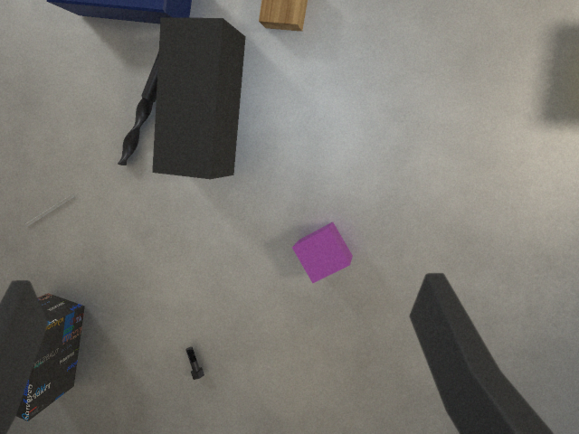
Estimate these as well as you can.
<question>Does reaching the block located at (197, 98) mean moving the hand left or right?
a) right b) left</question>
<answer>b)</answer>
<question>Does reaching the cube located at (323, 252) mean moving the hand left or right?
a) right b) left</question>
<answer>a)</answer>
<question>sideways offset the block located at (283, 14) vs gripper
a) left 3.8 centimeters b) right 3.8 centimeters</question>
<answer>b)</answer>
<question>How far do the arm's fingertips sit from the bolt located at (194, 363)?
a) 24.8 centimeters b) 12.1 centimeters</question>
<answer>a)</answer>
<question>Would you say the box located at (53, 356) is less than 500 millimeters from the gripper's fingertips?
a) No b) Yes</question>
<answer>b)</answer>
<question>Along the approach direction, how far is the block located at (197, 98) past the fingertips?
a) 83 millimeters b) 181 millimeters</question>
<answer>b)</answer>
